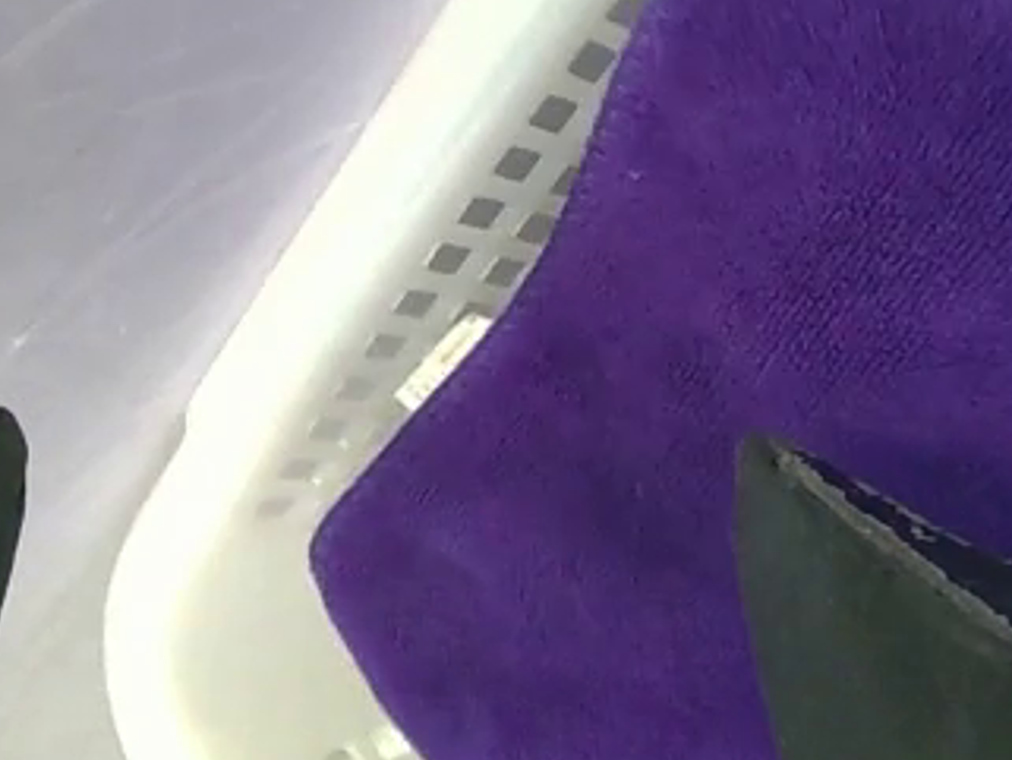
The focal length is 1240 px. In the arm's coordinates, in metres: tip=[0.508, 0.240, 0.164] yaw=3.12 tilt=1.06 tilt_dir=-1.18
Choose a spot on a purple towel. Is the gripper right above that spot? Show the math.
Purple towel: at (922, 222)
Where the gripper would land: (557, 439)
Error right in the image ≈ 0.052 m
Error up in the image ≈ 0.030 m
Image right, in the arm's axes = (cos(yaw), sin(yaw)) = (cos(3.12), sin(3.12)) = (-1.000, 0.022)
Image up, in the arm's axes = (-sin(yaw), cos(yaw)) = (-0.022, -1.000)
Move = error right · image right + error up · image up = 0.052 · (-1.000, 0.022) + 0.030 · (-0.022, -1.000) = (-0.053, -0.029) m
New position = tip + move = (0.508, 0.240) + (-0.053, -0.029) = (0.455, 0.211) m
Distance to move = √((-0.053)² + (-0.029)²) = 0.060 m
Lined up (within 0.02 m)? 0.060 ≥ 0.02, so no
